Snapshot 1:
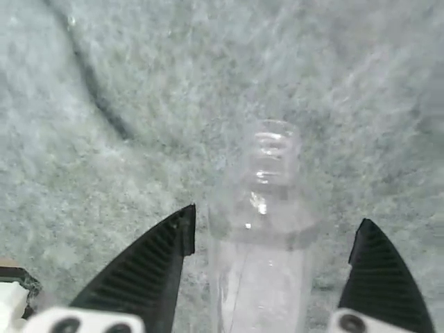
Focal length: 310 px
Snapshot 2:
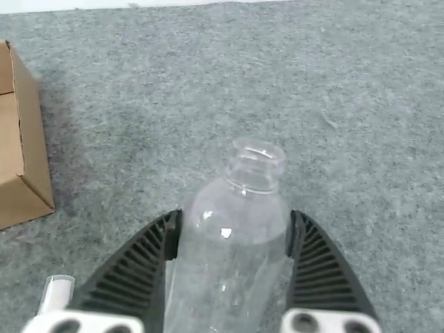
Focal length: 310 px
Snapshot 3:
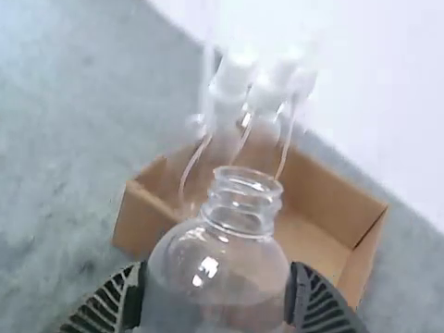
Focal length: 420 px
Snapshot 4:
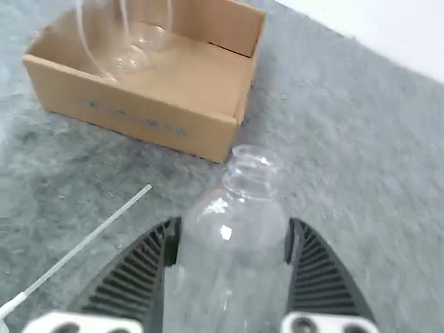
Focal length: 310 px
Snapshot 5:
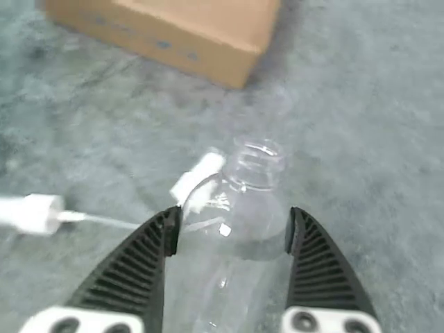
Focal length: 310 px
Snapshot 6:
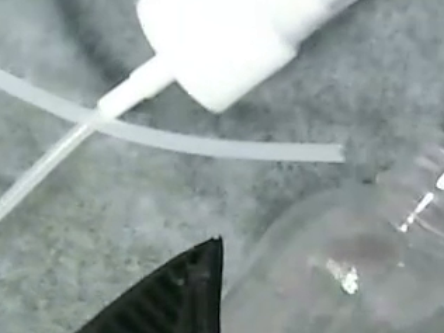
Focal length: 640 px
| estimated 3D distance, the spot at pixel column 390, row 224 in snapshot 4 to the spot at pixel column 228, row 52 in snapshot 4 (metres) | 0.258 |
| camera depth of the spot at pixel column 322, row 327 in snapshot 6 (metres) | 0.148 |
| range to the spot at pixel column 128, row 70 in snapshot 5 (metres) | 0.240 |
